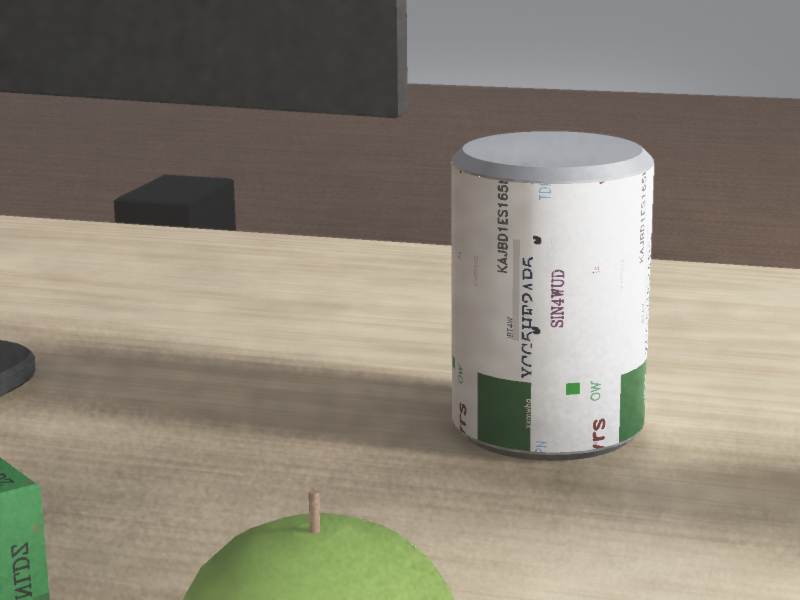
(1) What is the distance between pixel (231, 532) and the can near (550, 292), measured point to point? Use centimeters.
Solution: The straight-line distance between pixel (231, 532) and the can near (550, 292) is 14.0 centimeters.
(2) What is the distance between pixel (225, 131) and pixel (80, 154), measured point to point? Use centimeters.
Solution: The straight-line distance between pixel (225, 131) and pixel (80, 154) is 44.2 centimeters.
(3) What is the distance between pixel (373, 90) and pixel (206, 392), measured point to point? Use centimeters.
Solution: The straight-line distance between pixel (373, 90) and pixel (206, 392) is 20.4 centimeters.
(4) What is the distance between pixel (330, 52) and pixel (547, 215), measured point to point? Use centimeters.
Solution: The straight-line distance between pixel (330, 52) and pixel (547, 215) is 10.3 centimeters.
